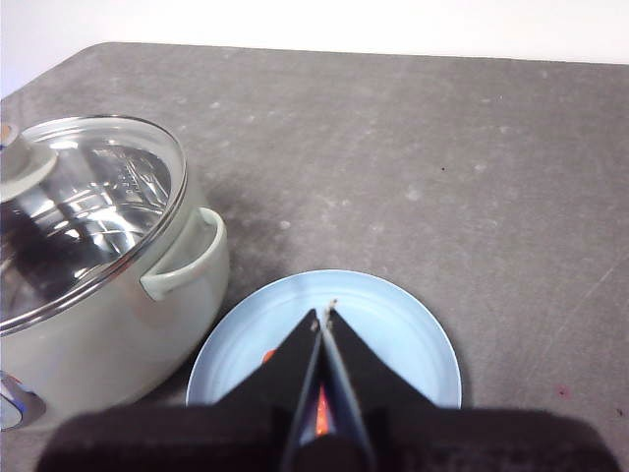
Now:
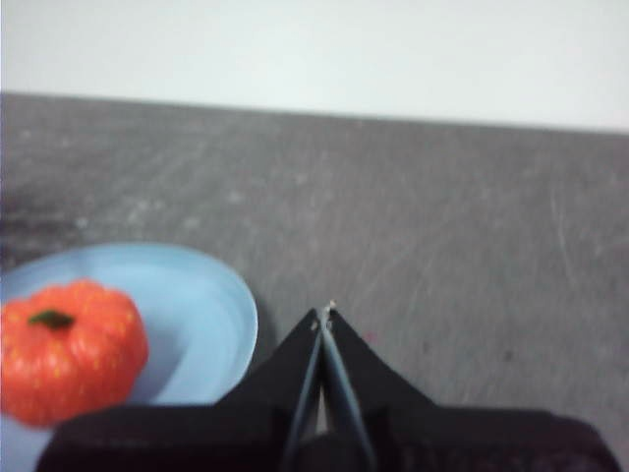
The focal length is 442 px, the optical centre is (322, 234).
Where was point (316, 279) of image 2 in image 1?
[505, 312]
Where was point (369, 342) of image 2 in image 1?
[560, 396]
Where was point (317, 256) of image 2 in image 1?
[504, 280]
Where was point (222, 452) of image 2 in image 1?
on the gripper
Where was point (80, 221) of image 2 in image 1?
[283, 223]
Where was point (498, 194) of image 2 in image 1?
out of view
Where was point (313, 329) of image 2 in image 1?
on the gripper
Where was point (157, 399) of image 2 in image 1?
hidden
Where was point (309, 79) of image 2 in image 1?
[487, 18]
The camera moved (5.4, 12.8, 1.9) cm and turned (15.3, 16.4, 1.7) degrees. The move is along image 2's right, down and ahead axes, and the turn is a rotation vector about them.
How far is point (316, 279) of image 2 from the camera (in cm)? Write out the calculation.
Same point in image 1: (505, 312)
Lens distortion: small
Corrected for the turn = (505, 312) rotated by (-15.3, -16.4, -1.7) degrees = (381, 428)
Disparity in y = 428 − 279 = 149 px
Pixels from centre = 428 − 234 = 194 px
Depth = (focal length × move down − pixels from centre × move ahead) / disparity = (442 × 12.8 − 194 × 1.9) / 149 = (5657.6 − 368.6) / 149 = 5289 / 149 = 35.5 cm
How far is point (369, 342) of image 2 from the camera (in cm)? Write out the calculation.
Same point in image 1: (560, 396)
Lens distortion: small
Corrected for the turn = (560, 396) rotated by (-15.3, -16.4, -1.7) degrees = (442, 514)
Disparity in y = 514 − 342 = 172 px
Pixels from centre = 514 − 234 = 280 px
Depth = (focal length × move down − pixels from centre × move ahead) / disparity = (442 × 12.8 − 280 × 1.9) / 172 = (5657.6 − 532) / 172 = 5125.6 / 172 = 29.8 cm
